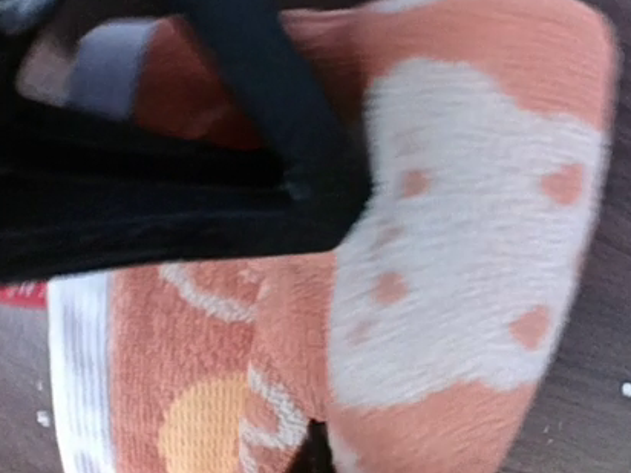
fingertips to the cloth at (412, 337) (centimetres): 3.6
